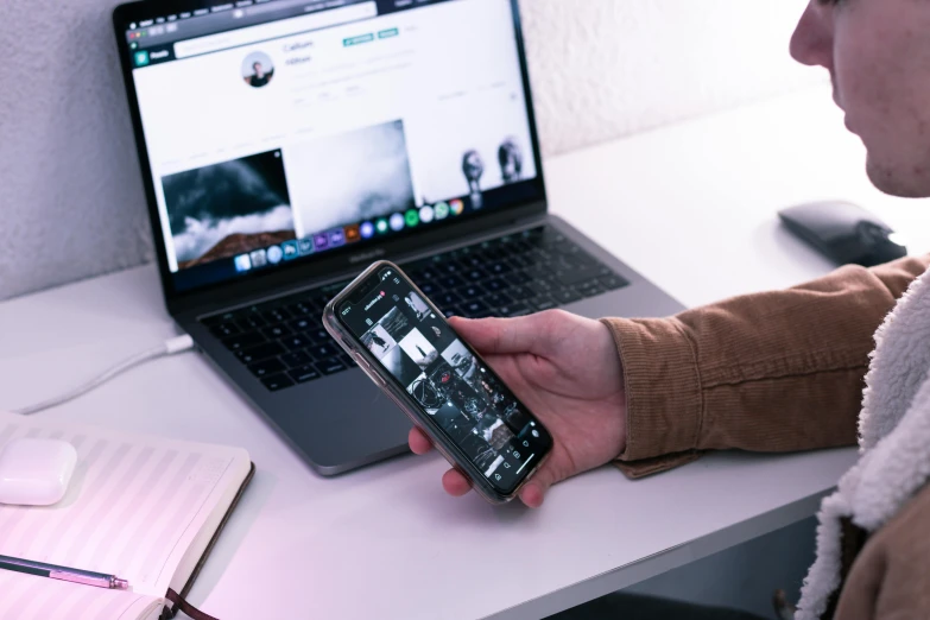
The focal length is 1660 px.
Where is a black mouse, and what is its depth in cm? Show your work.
Pixel: (843, 233)
Endpoints: (779, 212), (906, 254)
Apparent size = sqrt((906 - 779)^2 + (254 - 212)^2) = 134 px
Physical size ≈ 8.7 cm
Depth = focal length * physical size / apparent size = 1660 * 8.7 / 134 = 107.8 cm
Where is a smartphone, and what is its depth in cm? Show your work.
Pixel: (437, 380)
Endpoints: (349, 285), (527, 478)
Apparent size = sqrt((527 - 349)^2 + (478 - 285)^2) = 263 px
Physical size ≈ 14.1 cm
Depth = focal length * physical size / apparent size = 1660 * 14.1 / 263 = 89.0 cm
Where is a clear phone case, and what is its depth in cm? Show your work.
Pixel: (404, 396)
Endpoints: (340, 293), (501, 503)
Apparent size = sqrt((501 - 340)^2 + (503 - 293)^2) = 265 px
Physical size ≈ 14.0 cm
Depth = focal length * physical size / apparent size = 1660 * 14.0 / 265 = 87.7 cm
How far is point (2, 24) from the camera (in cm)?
101.1
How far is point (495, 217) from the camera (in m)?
1.114
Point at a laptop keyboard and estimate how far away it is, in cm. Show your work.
Pixel: (441, 277)
Endpoints: (231, 348), (594, 259)
Apparent size = sqrt((594 - 231)^2 + (348 - 259)^2) = 374 px
Physical size ≈ 23.6 cm
Depth = focal length * physical size / apparent size = 1660 * 23.6 / 374 = 104.7 cm
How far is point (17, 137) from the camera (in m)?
1.040
